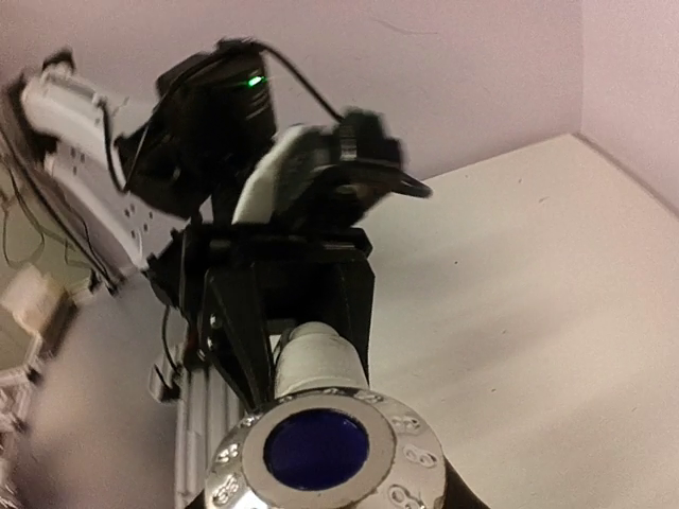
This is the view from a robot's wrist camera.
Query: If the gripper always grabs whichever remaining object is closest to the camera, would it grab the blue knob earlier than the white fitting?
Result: Yes
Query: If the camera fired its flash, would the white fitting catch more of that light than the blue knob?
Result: No
